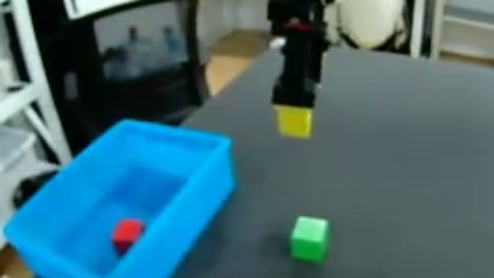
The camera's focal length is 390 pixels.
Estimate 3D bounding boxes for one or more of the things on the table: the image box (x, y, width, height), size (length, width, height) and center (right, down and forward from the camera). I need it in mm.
- green cube: [291, 216, 37, 47]; [32, 31, 30]; [61, 102, 376] mm

